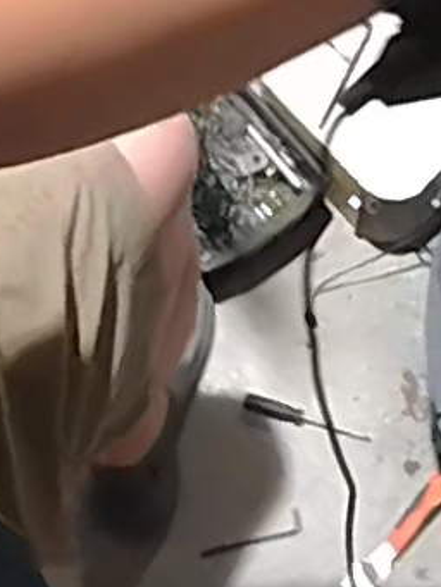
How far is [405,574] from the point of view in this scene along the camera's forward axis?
0.976 metres

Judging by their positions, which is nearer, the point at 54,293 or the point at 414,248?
the point at 54,293

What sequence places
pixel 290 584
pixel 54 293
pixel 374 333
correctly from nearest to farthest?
pixel 54 293
pixel 290 584
pixel 374 333

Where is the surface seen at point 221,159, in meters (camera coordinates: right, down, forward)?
(0.002, -0.144, 1.084)

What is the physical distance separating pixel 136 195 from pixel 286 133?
1.894 ft

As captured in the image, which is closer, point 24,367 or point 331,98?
point 24,367

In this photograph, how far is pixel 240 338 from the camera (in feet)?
3.555

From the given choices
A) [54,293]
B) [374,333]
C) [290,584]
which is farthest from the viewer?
[374,333]

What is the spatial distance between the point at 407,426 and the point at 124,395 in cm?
46.8

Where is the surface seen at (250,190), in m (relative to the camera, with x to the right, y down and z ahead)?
(0.034, -0.111, 1.080)

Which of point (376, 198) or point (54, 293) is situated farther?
point (376, 198)

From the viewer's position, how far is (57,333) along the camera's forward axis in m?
0.563

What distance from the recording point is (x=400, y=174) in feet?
3.402

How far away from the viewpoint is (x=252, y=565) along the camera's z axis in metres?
0.977

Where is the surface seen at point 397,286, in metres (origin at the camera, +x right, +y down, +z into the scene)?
(0.198, -0.008, 1.083)

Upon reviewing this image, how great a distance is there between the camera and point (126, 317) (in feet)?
1.970

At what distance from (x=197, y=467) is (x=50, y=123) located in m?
0.741

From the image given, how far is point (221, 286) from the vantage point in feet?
3.517

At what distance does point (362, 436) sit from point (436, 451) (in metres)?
0.082

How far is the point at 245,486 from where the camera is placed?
1013mm

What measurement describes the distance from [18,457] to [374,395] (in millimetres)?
565

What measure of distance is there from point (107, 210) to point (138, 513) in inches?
18.58

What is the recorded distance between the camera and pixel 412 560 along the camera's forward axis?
97.8 centimetres
